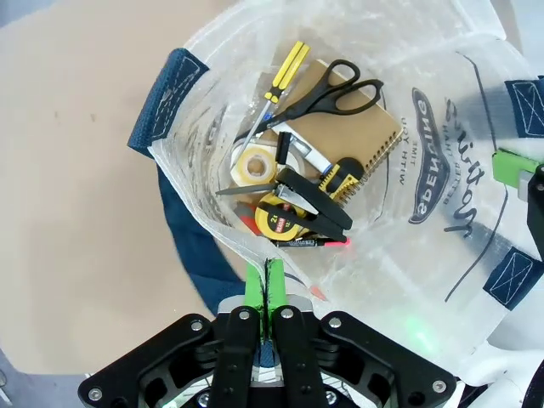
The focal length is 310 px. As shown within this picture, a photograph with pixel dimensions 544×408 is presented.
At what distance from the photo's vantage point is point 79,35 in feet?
1.015

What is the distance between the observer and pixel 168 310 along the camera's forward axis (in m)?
0.438

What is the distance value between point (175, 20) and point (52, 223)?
33.0 centimetres

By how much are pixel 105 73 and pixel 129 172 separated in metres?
0.138

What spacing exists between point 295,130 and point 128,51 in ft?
0.793

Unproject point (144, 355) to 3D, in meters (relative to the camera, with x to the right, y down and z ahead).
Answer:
(-0.042, 0.048, 0.087)

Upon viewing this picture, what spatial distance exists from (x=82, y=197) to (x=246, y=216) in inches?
9.15

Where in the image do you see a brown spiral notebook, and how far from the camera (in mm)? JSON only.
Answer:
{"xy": [361, 137], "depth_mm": 372}

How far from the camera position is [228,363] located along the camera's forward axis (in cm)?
8.3

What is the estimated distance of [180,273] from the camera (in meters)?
0.426

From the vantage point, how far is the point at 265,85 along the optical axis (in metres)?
0.352

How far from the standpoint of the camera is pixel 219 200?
0.384 meters

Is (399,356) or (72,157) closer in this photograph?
(399,356)

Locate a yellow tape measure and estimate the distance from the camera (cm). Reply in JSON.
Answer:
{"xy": [280, 219], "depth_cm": 37.4}

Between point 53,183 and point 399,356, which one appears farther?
point 53,183

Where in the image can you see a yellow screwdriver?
(285, 71)

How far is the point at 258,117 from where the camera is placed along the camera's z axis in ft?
1.173

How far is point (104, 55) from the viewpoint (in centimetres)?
32.7

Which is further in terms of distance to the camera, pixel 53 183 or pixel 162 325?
pixel 162 325

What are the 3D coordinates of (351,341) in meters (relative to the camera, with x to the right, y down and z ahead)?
(0.026, 0.044, 0.093)
